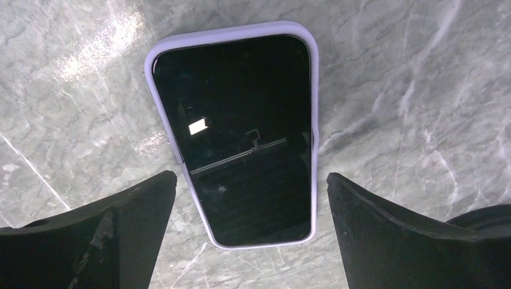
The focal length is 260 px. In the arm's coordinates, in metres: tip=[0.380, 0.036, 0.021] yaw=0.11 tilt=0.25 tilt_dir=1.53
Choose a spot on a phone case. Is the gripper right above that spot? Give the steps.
Phone case: pixel (279, 27)
Where the gripper would land: (250, 171)
Offset right in the image ≈ 0.015 m
Offset up in the image ≈ 0.079 m
Image right, in the arm's axes = (cos(yaw), sin(yaw)) = (cos(0.11), sin(0.11)) = (0.994, 0.110)
Image up, in the arm's axes = (-sin(yaw), cos(yaw)) = (-0.110, 0.994)
Move = offset right × image right + offset up × image up = 0.015 × (0.994, 0.110) + 0.079 × (-0.110, 0.994) = (0.006, 0.080) m
Target = tip + move = (0.380, 0.036) + (0.006, 0.080) = (0.386, 0.116) m
Distance to move = √(0.006² + 0.080²) = 0.080 m
Lined up (within 0.02 m)? 0.080 ≥ 0.02, so no
